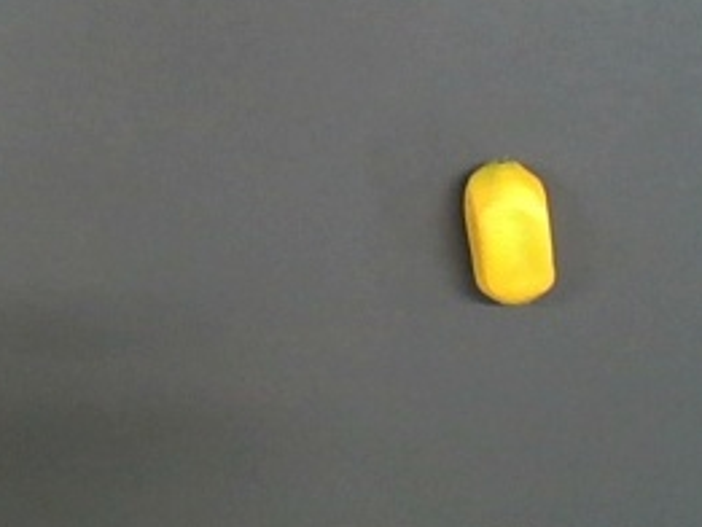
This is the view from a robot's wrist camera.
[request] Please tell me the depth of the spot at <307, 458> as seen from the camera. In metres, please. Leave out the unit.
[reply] 0.652
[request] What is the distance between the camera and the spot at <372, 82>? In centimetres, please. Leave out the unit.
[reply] 60.2
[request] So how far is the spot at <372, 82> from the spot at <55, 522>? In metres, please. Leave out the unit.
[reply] 0.340
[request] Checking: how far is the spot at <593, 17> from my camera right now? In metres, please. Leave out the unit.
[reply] 0.601
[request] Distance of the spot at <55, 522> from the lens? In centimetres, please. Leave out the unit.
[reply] 65.2
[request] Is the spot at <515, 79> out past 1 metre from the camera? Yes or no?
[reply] no
